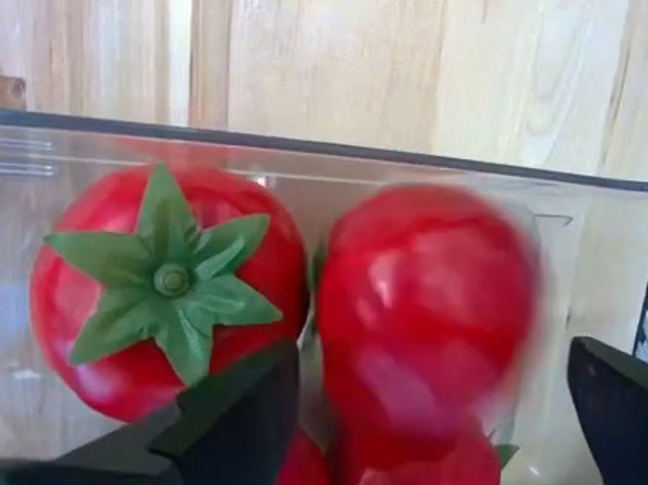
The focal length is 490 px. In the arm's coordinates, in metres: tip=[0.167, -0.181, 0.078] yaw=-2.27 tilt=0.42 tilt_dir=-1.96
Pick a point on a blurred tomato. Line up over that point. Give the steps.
Blurred tomato: at (419, 311)
Going straight down, the gripper lands at: (440, 362)
Gap right in the picture: about -0.009 m
Gap up in the picture: about 0.015 m
Picture right, in the arm's axes = (cos(yaw), sin(yaw)) = (cos(-2.27), sin(-2.27)) = (-0.644, -0.765)
Picture up, in the arm's axes = (-sin(yaw), cos(yaw)) = (0.765, -0.644)
Move = gap right * picture right + gap up * picture up = -0.009 * (-0.644, -0.765) + 0.015 * (0.765, -0.644) = (0.017, -0.003) m
Target = tip + move = (0.167, -0.181) + (0.017, -0.003) = (0.184, -0.184) m
Length of the move = sqrt(0.017^2 + (-0.003)^2) = 0.017 m
Lined up to begin with (within 0.02 m)? 0.017 < 0.02, so yes
